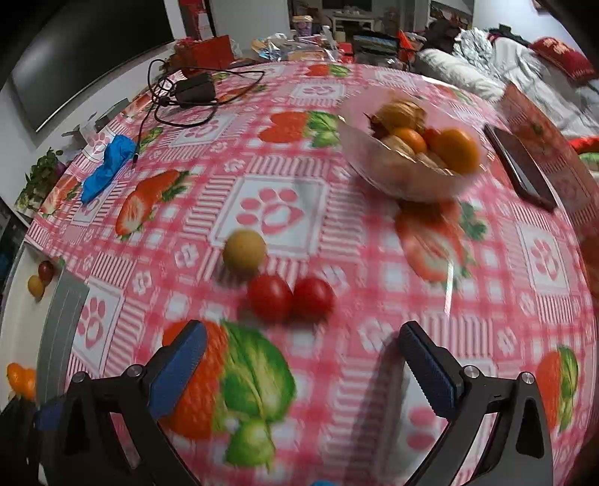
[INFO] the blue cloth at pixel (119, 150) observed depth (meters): 0.21
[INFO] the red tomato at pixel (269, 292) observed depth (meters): 0.11
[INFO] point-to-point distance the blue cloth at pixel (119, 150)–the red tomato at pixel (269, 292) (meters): 0.29
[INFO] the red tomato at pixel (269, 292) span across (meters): 0.02
